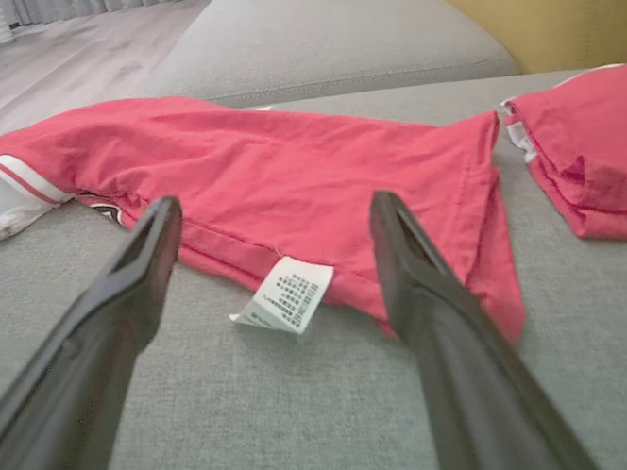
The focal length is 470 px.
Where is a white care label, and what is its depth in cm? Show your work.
Location: (282, 306)
Edge pixels: (265, 327), (299, 261)
Apparent size = sqrt((299 - 265)^2 + (327 - 261)^2) = 74 px
Real size ≈ 3.3 cm
Depth = focal length * real size / apparent size = 470 * 3.3 / 74 = 21.0 cm
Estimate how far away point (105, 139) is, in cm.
31.2
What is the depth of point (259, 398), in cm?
18.8
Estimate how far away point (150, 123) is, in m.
0.31
